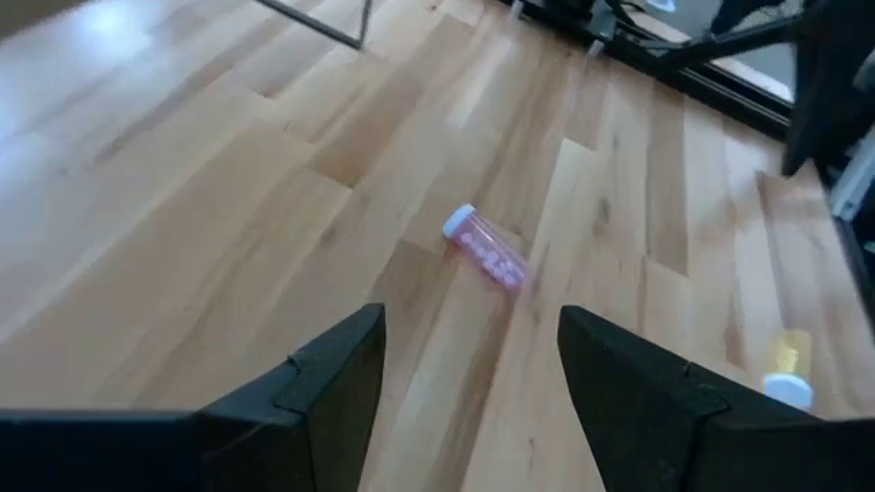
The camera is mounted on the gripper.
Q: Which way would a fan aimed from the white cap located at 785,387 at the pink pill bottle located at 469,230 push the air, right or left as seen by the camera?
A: left
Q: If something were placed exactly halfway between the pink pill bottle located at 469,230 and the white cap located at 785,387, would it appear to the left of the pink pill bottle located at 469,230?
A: no
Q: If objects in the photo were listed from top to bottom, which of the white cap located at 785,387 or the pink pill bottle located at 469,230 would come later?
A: the white cap
